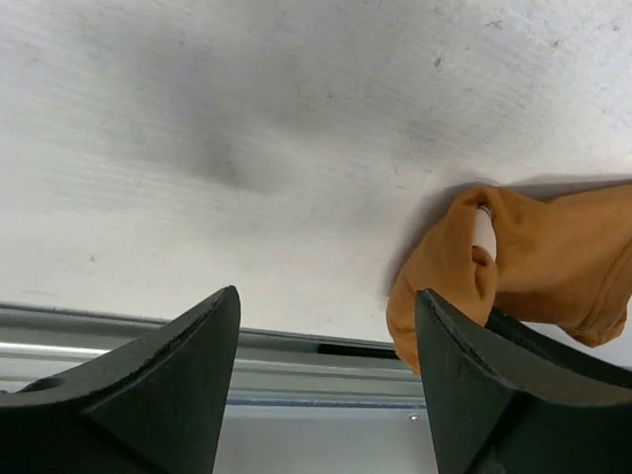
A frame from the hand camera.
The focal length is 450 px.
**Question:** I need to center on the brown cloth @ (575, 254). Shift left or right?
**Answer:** Right.

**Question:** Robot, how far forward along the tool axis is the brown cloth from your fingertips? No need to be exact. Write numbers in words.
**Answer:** Five centimetres.

